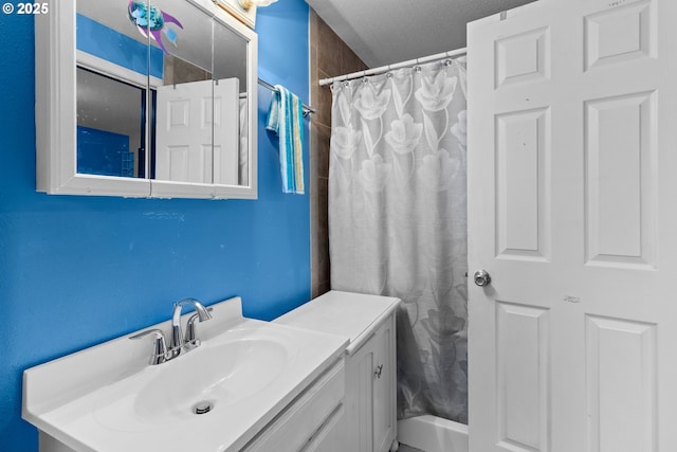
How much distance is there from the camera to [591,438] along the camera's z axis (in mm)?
1237

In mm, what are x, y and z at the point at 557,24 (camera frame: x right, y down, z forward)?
(825, -755, 1231)

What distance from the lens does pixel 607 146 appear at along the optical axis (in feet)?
3.85

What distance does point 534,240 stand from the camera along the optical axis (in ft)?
4.29

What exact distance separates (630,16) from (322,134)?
1.34 metres

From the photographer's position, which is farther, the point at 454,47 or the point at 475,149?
the point at 454,47

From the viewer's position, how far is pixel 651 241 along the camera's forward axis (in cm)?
113

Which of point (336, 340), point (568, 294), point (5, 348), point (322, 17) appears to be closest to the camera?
point (5, 348)

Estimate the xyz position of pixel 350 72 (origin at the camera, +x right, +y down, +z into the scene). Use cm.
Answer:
(8, -103, 220)

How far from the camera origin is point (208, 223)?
116 cm

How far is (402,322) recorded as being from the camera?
5.58 ft

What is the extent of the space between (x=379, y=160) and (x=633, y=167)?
100 cm

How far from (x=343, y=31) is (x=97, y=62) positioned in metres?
1.53

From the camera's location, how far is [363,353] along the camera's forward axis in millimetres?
1276

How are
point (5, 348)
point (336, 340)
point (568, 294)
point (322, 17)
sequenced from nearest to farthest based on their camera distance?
point (5, 348) < point (336, 340) < point (568, 294) < point (322, 17)

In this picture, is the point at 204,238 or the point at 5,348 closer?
the point at 5,348

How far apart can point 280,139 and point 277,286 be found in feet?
2.15

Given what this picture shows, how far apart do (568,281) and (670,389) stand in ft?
1.47

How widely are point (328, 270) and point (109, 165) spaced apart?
4.27ft

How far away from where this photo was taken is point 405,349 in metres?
1.69

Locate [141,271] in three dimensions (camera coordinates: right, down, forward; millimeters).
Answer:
(-573, 132, 952)

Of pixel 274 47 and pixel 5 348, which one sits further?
pixel 274 47

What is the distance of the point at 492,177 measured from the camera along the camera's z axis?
1.38 m
